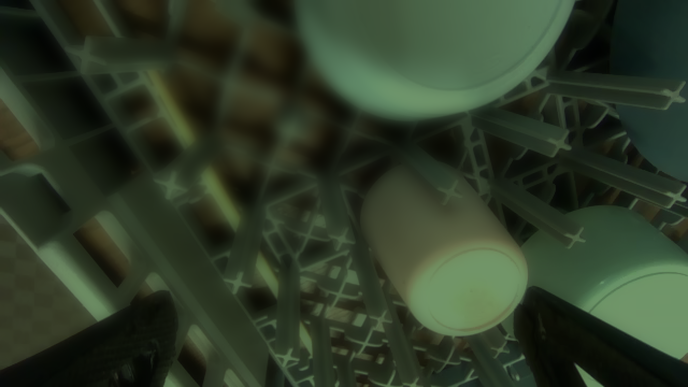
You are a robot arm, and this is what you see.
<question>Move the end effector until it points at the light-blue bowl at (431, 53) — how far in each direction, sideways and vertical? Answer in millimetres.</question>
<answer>Right: 34 millimetres, up: 64 millimetres</answer>
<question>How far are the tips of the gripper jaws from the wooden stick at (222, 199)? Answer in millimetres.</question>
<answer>Approx. 151 millimetres</answer>
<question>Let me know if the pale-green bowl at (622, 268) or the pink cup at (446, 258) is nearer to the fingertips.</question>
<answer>The pink cup</answer>
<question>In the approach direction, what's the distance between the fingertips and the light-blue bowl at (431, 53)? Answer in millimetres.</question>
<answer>Approx. 69 millimetres</answer>
